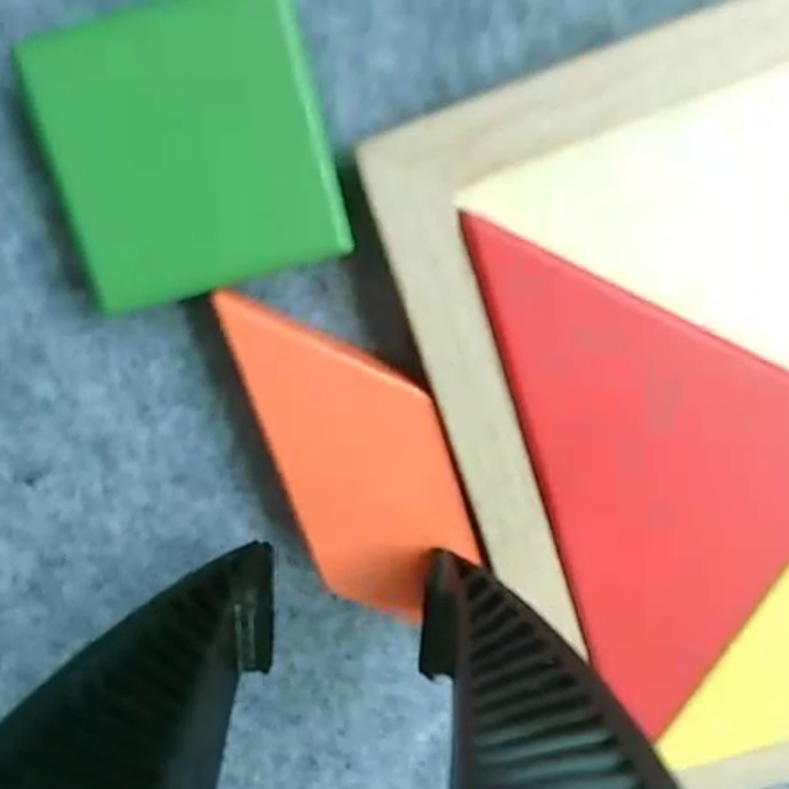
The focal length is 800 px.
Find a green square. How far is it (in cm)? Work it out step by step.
Pixel: (176, 116)
Opposite edges: (57, 180), (318, 107)
Apparent span = √((318 − 57)² + (180 − 107)²) = 271 px
True span ≈ 3.2 cm
Distance from the camera = focal length × true span ÷ apparent span = 800 × 3.2 ÷ 271 = 9.4 cm
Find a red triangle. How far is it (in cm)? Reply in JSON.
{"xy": [692, 461], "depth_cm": 11.2}
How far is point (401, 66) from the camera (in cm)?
10.0
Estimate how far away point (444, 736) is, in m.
0.137
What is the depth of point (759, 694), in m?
0.125
